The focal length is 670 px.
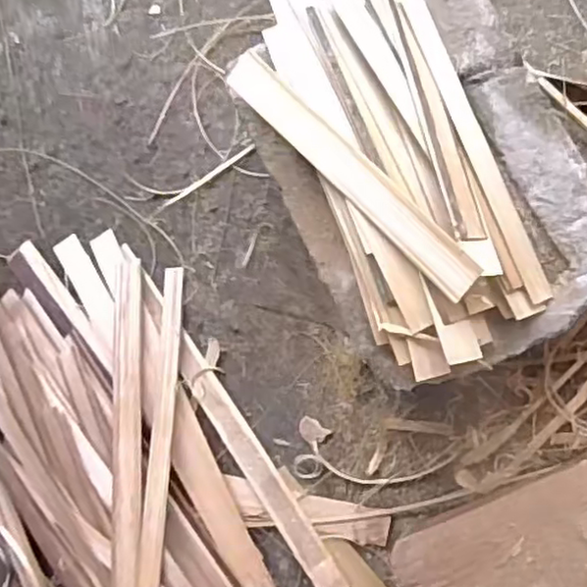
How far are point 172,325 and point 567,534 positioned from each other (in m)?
0.361

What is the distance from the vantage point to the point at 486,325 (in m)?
0.421

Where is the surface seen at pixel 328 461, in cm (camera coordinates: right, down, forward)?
(3.3, 13.7, 55.3)

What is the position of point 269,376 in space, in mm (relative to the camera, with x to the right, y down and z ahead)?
(-14, 70, 584)

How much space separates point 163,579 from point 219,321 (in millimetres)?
203

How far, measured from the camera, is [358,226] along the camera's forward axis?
43.1 cm

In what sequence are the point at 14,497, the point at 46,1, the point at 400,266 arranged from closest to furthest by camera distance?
the point at 400,266 < the point at 14,497 < the point at 46,1

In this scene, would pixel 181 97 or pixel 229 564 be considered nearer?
pixel 229 564

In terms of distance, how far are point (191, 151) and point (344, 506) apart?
333mm

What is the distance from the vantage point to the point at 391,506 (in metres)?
0.536

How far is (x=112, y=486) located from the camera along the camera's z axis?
572mm

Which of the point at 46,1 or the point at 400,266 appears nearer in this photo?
the point at 400,266

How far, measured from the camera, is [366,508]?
0.537 metres

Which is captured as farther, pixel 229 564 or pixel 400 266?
pixel 229 564

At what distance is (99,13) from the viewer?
662 mm

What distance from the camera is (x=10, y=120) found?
0.682 m

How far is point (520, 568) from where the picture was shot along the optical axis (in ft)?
1.470

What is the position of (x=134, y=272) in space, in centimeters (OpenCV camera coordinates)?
(-13.0, -2.0, 62.1)

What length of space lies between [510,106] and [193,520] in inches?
15.76

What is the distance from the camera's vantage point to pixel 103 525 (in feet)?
1.881

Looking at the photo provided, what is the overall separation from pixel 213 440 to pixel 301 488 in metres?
0.085

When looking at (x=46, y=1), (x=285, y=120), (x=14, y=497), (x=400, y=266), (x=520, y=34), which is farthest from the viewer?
(x=46, y=1)

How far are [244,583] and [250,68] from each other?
390mm
